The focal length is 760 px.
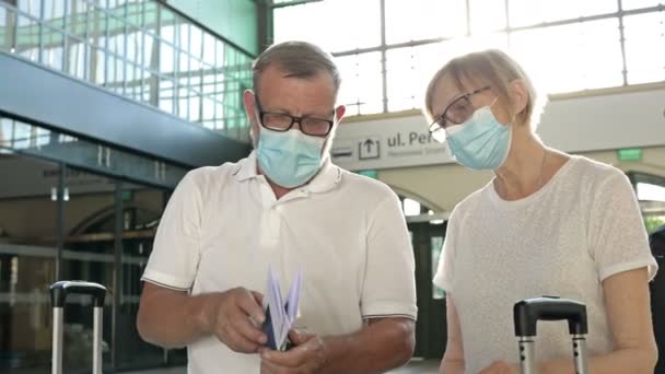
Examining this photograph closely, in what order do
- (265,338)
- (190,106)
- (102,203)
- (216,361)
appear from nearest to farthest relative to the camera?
(265,338), (216,361), (102,203), (190,106)

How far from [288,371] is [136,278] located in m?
9.39

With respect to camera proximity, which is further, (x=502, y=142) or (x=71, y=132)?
(x=71, y=132)

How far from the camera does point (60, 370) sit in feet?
6.41

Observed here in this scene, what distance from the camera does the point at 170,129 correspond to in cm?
1066

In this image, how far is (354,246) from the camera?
1.79 meters

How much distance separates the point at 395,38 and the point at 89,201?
641 centimetres

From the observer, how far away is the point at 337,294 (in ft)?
5.79

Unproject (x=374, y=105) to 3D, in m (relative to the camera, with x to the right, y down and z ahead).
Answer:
(0.74, -1.42, 13.34)

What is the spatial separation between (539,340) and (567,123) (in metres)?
10.8

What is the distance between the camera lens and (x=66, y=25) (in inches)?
344

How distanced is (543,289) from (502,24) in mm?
11694

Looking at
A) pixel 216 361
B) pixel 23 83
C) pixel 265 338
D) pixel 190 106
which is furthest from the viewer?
pixel 190 106

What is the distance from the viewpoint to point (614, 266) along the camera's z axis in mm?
1630

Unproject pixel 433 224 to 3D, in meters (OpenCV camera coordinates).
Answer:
(1.70, 0.64, 12.85)

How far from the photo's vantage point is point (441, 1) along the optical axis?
521 inches

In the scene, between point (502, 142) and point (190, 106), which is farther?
point (190, 106)

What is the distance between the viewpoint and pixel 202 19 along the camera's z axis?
39.7 feet

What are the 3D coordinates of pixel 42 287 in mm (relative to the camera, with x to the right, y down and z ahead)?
(-3185, 1098, 8367)

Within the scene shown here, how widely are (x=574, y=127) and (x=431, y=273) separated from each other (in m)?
3.36

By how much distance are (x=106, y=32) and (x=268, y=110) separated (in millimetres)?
8373

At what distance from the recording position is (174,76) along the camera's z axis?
36.0ft

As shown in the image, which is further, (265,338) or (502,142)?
(502,142)
